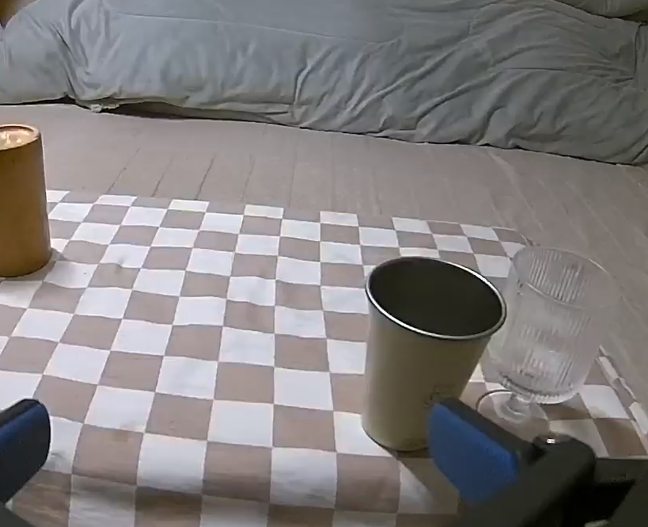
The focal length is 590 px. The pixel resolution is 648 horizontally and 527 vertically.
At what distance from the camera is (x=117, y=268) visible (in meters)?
0.500

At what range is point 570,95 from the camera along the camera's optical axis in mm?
1200

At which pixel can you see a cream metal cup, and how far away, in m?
(426, 350), 0.312 m

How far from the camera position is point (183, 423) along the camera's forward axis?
0.361 meters

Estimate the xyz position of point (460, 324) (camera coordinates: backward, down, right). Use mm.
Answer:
(-357, 37, 84)

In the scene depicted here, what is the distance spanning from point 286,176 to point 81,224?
43.1 centimetres

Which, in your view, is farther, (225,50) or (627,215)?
(225,50)

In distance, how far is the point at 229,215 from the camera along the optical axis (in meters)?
0.611

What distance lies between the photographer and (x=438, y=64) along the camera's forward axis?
1.187 m

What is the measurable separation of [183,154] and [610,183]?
0.835m

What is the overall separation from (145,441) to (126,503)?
4.2cm

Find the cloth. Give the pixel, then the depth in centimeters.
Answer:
[232, 309], 47.3 centimeters

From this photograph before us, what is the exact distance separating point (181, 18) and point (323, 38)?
0.291m

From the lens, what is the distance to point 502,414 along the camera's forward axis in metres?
0.397

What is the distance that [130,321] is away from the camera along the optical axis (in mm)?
441

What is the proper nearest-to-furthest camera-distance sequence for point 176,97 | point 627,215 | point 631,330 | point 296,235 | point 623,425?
1. point 623,425
2. point 296,235
3. point 631,330
4. point 627,215
5. point 176,97

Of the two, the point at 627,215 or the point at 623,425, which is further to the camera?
the point at 627,215

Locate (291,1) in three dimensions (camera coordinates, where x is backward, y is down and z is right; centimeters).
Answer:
(-117.5, -55.7, -5.8)

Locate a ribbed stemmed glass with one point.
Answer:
(544, 333)

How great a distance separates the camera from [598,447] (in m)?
0.381
